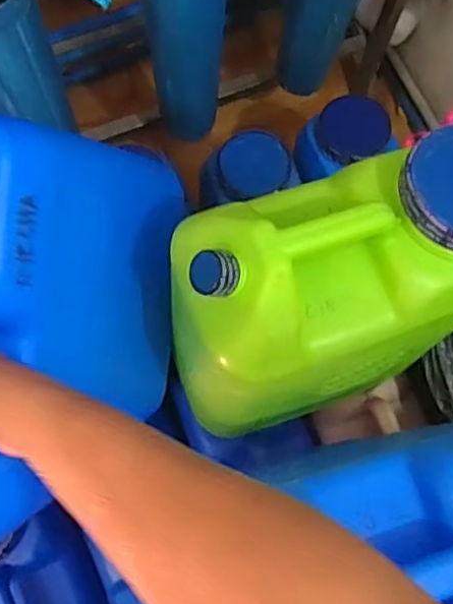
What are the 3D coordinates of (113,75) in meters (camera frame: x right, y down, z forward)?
(-0.278, -0.557, 1.532)

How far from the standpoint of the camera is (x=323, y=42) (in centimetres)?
106.1

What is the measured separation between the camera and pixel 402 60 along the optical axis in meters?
1.48

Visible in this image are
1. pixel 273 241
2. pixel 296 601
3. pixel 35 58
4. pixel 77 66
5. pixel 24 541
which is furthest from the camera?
pixel 77 66

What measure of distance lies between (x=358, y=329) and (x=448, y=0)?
98.1cm

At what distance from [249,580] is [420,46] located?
1383 mm

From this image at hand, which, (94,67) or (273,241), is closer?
(273,241)

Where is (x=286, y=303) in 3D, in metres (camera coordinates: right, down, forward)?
(0.049, 0.001, 0.513)

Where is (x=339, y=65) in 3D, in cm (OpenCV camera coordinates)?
(28.4, -59.6, 155.9)

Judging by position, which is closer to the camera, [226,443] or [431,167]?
[431,167]

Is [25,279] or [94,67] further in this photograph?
[94,67]

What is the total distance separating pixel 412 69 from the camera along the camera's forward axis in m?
1.46

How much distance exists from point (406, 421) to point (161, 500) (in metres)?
0.75

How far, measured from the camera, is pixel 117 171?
0.57 m

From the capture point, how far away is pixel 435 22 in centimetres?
132.0

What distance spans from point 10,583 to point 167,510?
2.233 ft

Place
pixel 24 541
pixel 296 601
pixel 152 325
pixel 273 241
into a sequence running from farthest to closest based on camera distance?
pixel 24 541, pixel 152 325, pixel 273 241, pixel 296 601

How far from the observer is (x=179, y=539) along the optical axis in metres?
0.30

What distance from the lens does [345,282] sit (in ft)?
1.90

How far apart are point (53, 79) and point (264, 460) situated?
0.60 meters

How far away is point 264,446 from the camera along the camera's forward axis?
92.1cm

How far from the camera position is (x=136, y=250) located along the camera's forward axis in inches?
25.43

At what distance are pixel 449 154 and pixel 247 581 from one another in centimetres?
40.8
